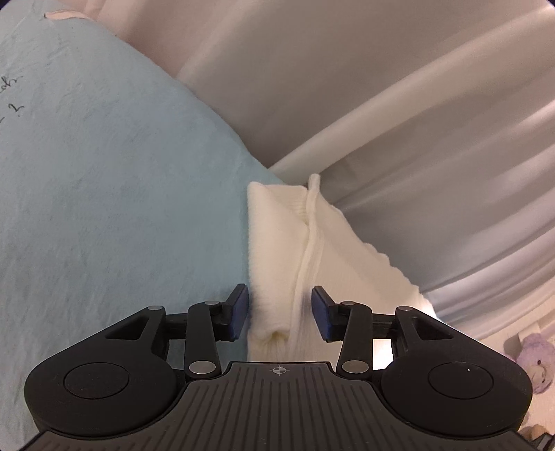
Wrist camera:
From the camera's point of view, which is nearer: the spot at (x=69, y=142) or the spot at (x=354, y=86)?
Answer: The spot at (x=69, y=142).
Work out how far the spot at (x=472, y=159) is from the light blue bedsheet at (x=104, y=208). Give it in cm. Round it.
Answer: 44 centimetres.
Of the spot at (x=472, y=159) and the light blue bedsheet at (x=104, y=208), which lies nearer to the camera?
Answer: The light blue bedsheet at (x=104, y=208).
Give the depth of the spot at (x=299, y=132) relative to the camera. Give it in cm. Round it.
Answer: 32 centimetres.
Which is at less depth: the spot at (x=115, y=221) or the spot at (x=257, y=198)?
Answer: The spot at (x=115, y=221).
